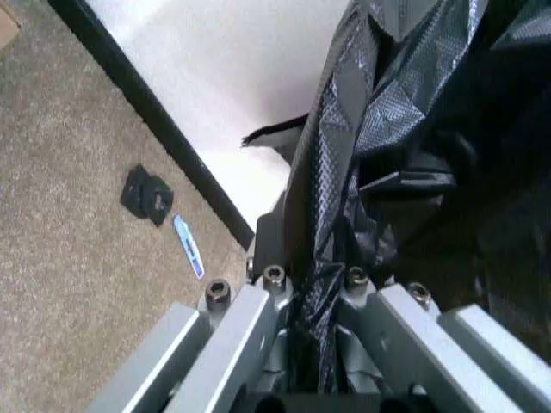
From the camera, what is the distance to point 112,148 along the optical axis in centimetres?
43.5

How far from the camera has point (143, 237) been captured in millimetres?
467

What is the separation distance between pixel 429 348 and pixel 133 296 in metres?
0.460

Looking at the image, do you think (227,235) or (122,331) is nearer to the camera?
(122,331)

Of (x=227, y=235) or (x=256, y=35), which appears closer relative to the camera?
(x=256, y=35)

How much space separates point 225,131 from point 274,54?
0.142 metres

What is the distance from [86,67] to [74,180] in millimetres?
130

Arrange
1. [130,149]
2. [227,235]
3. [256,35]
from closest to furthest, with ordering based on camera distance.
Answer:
[256,35], [130,149], [227,235]

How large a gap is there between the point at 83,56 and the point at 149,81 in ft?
0.306

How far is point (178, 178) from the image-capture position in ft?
1.781

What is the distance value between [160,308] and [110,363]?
103 mm

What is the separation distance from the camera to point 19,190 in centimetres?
33.0

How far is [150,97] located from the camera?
17.70 inches

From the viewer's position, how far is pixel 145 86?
1.437 ft

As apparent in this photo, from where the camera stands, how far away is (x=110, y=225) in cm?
42.0

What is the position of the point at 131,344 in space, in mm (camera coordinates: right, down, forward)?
(-218, 156, 421)

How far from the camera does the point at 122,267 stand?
1.401 ft

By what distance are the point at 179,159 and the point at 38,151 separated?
21.8cm

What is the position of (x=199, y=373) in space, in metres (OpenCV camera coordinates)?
(-0.017, 0.027, 0.061)

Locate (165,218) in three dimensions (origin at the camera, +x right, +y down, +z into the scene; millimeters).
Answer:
(-199, 14, 509)

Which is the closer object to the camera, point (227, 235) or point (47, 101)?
point (47, 101)

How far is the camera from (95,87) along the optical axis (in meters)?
0.418

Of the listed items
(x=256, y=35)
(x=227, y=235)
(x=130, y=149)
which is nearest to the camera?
(x=256, y=35)
